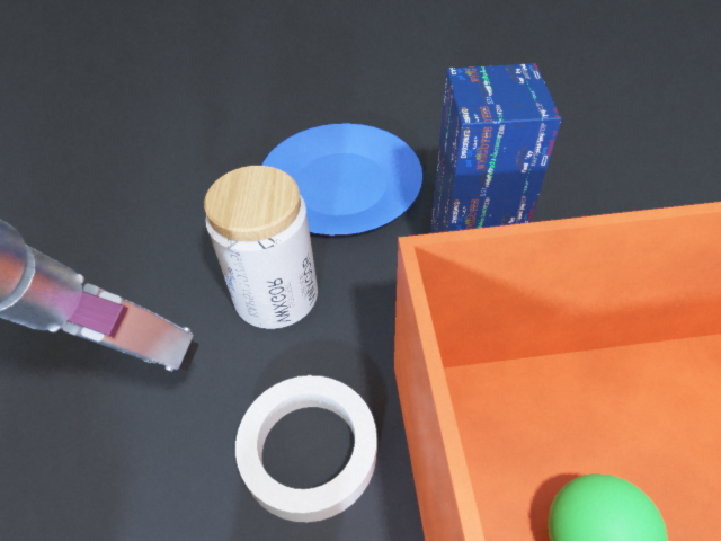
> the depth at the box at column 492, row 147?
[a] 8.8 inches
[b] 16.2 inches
[b]
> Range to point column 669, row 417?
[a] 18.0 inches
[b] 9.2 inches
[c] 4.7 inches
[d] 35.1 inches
[a]
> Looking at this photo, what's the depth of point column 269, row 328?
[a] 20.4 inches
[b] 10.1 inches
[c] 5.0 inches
[a]
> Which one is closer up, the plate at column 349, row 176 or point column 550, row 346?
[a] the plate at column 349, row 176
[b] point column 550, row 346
[b]
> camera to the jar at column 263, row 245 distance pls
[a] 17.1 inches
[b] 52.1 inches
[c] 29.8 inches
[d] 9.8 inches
[a]
